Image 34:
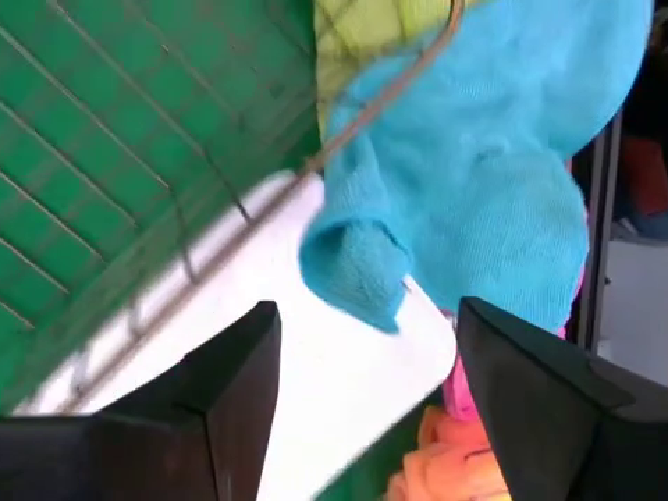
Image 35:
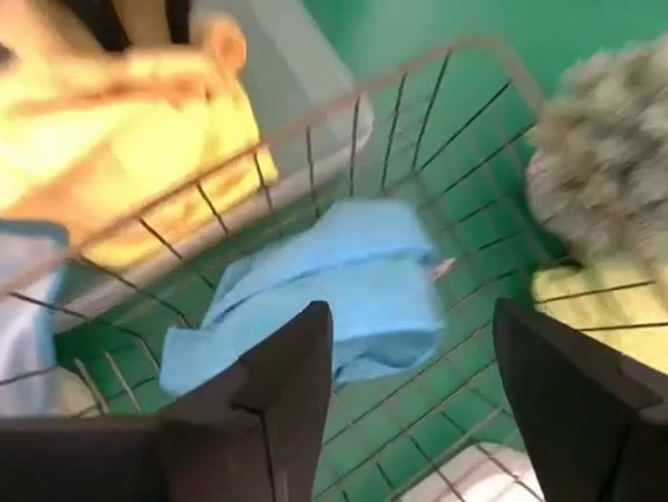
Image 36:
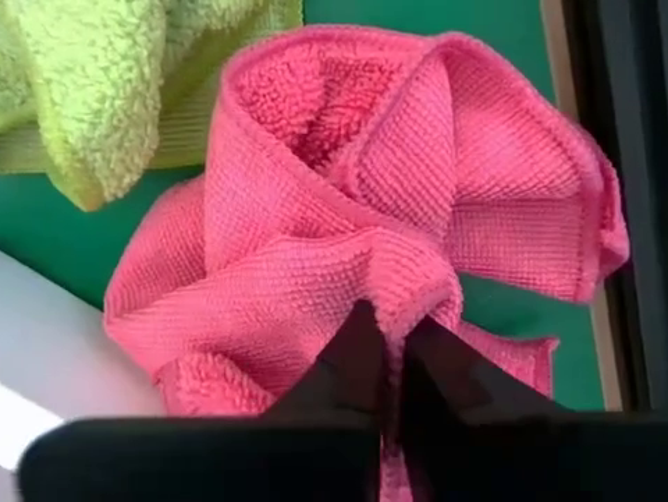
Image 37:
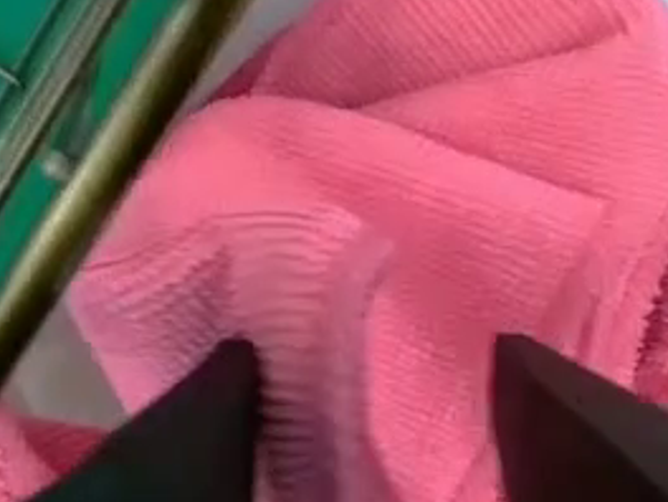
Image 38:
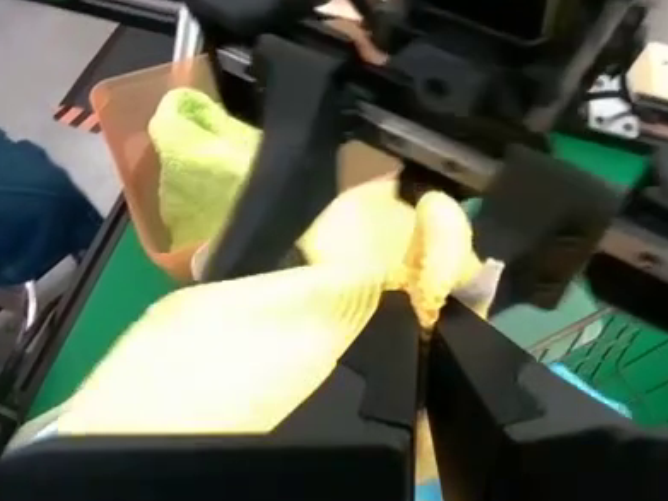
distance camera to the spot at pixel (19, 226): 28 inches
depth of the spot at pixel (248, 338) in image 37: 4 inches
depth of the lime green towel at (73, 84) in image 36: 4 inches
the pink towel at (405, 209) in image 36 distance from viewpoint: 4 inches
